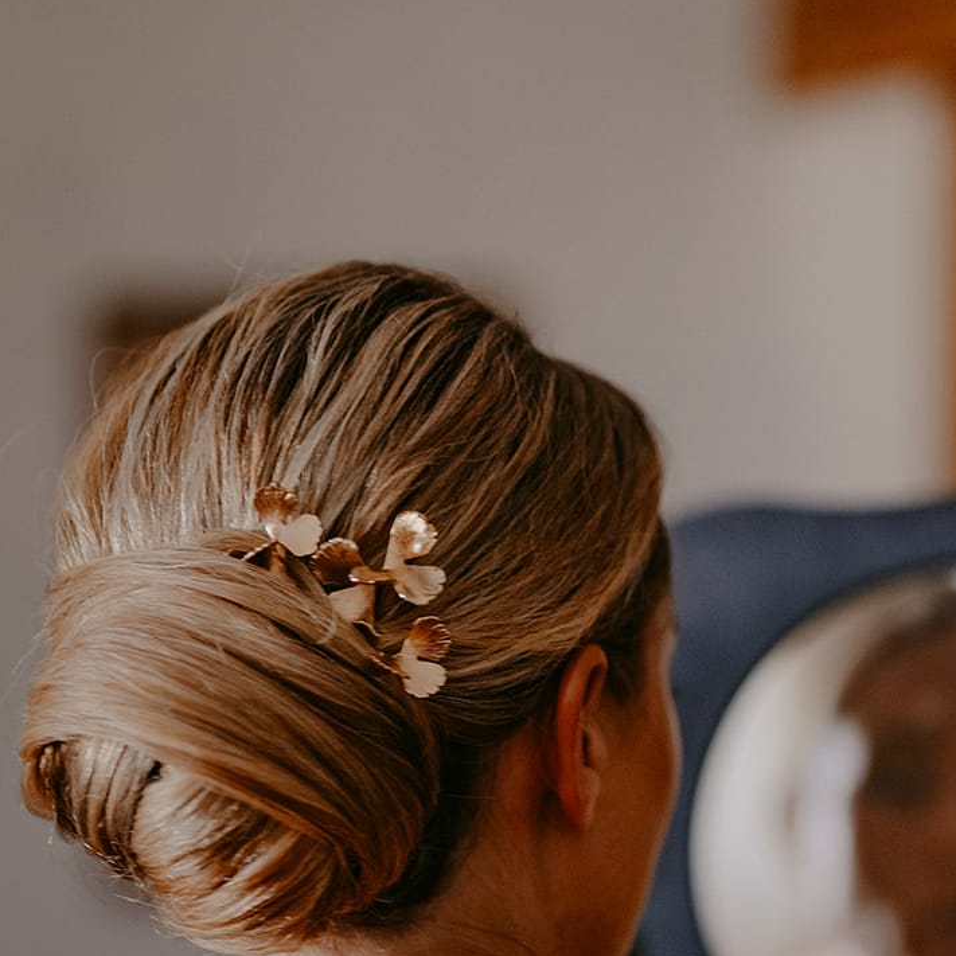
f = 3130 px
If I'm looking through this camera, how far away is the blue mirror frame at 916,541? A rough figure will do. Say it as you would aloud.
One hundred twenty-three centimetres
Camera distance of the hair pin with petals at 362,581? A rough figure will do. Say it as you would aloud.
Eighty-nine centimetres
